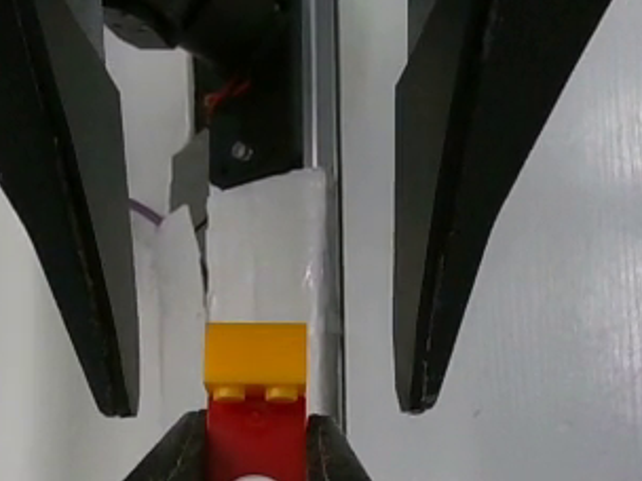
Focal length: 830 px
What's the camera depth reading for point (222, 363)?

12.3 centimeters

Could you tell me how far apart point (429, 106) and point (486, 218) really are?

1.8 centimeters

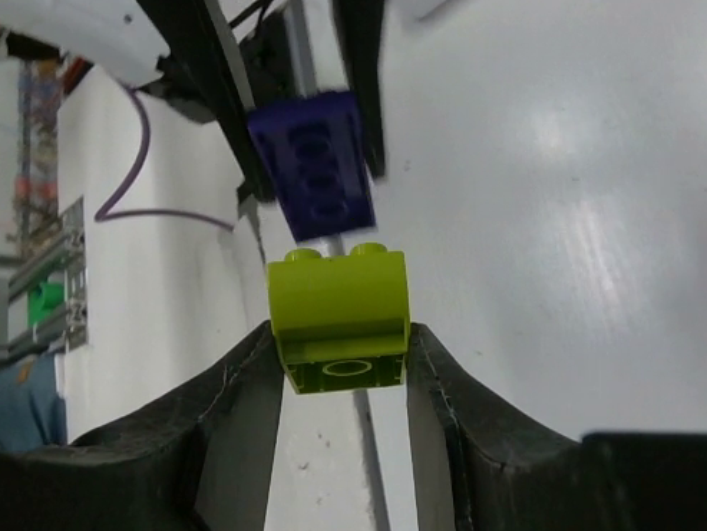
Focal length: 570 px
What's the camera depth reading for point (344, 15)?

14.8 centimeters

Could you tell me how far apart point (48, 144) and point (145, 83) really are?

199.6 centimeters

